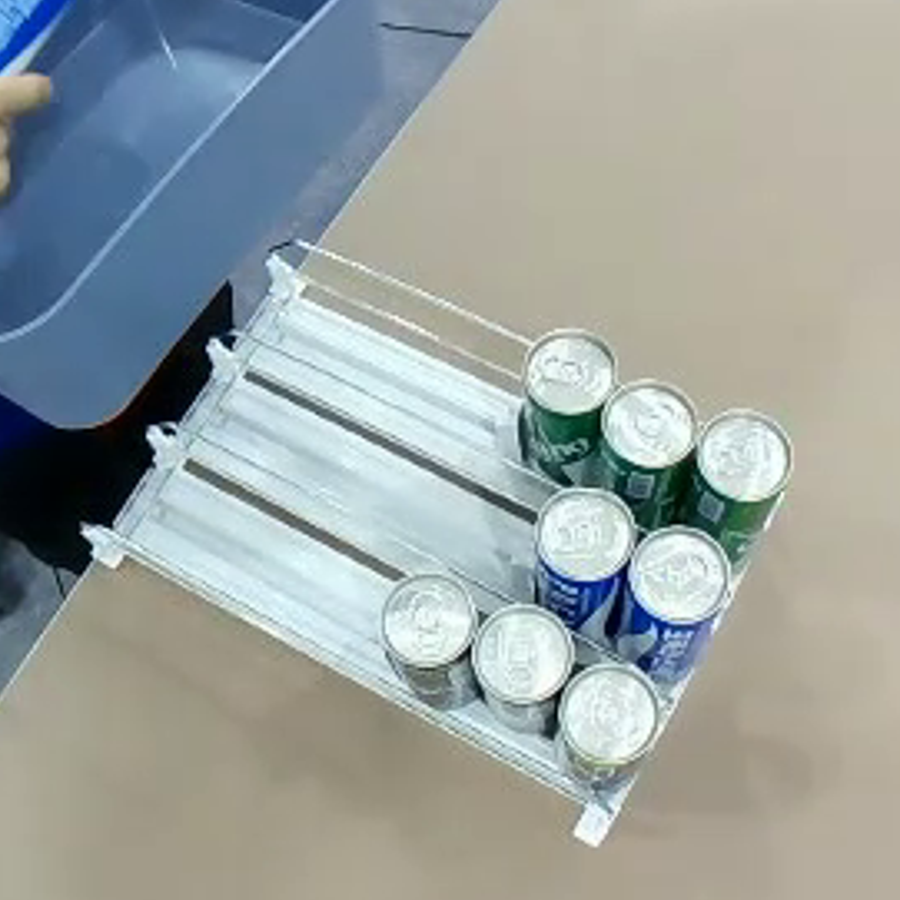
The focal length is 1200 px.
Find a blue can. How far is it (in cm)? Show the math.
Pixel: (586, 529)
Opposite edges: (537, 546), (623, 571)
Size in the image = √((623 − 537)² + (571 − 546)²) = 90 px
Physical size ≈ 4.6 cm
Depth = focal length × physical size ÷ size in the image = 1200 × 4.6 ÷ 90 = 61.3 cm
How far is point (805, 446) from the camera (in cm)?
73.8
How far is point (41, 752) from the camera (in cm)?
76.1
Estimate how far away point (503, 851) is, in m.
0.697
